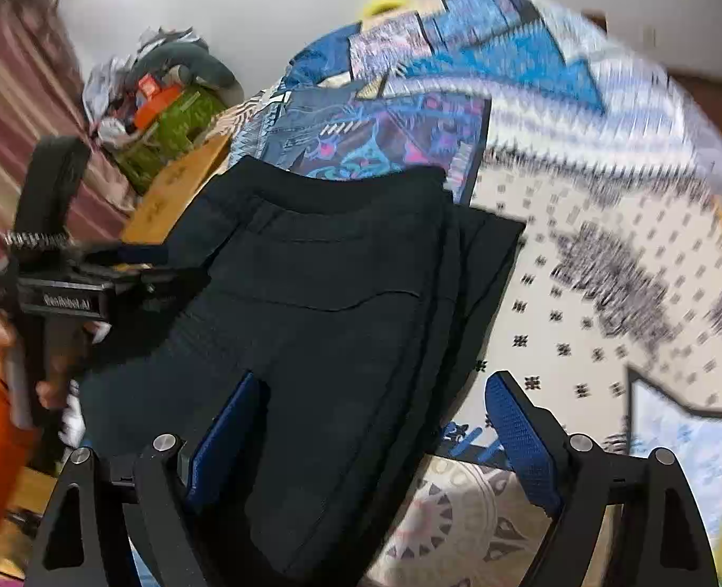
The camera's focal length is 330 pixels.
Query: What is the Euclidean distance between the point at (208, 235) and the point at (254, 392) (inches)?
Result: About 5.2 in
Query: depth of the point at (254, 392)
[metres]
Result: About 0.107 m
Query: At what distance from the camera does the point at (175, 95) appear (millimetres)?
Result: About 1201 mm
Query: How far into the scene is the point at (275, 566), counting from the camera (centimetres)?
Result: About 6.9 cm
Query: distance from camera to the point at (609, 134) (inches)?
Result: About 9.3 in
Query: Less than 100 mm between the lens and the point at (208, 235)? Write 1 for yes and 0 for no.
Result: 0
